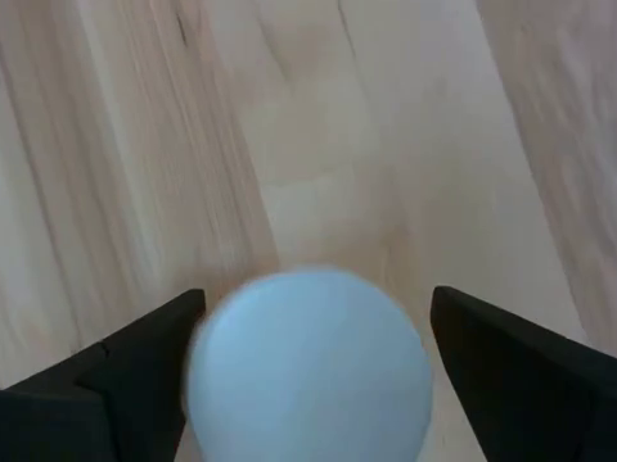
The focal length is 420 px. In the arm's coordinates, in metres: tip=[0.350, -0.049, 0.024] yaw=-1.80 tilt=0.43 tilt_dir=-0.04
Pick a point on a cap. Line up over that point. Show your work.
Cap: pixel (307, 359)
Where the gripper would land: (318, 308)
Gap right in the picture ≈ -0.002 m
Gap up in the picture ≈ -0.006 m
Picture right, in the arm's axes = (cos(yaw), sin(yaw)) = (cos(-1.80), sin(-1.80)) = (-0.227, -0.974)
Picture up, in the arm's axes = (-sin(yaw), cos(yaw)) = (0.974, -0.227)
Move = gap right × picture right + gap up × picture up = -0.002 × (-0.227, -0.974) + (-0.006) × (0.974, -0.227) = (-0.005, 0.003) m
New position = tip + move = (0.350, -0.049) + (-0.005, 0.003) = (0.345, -0.046) m
Distance to move = √((-0.005)² + 0.003²) = 0.006 m
Lined up before moving (within 0.02 m)? 0.006 < 0.02, so yes
